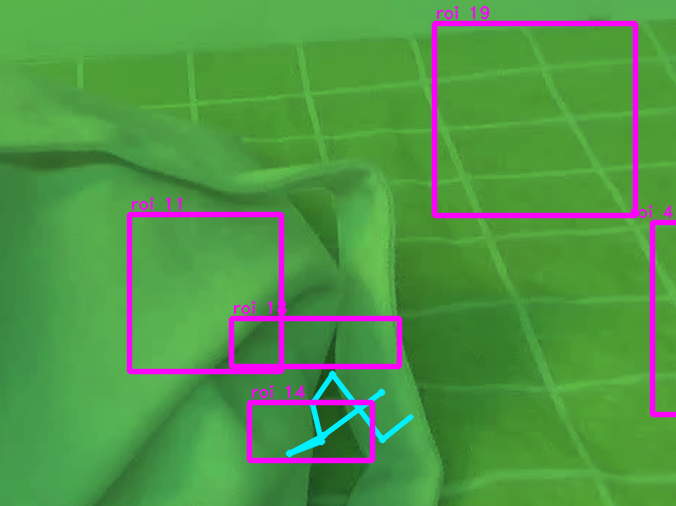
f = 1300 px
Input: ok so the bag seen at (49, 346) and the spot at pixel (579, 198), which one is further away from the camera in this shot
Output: spot at pixel (579, 198)
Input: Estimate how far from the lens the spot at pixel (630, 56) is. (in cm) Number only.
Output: 59.0
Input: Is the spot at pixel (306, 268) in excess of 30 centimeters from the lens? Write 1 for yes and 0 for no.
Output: 1
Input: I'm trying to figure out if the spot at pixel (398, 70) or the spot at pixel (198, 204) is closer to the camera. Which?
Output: spot at pixel (198, 204)
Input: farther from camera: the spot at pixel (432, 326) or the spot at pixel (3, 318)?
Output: spot at pixel (432, 326)
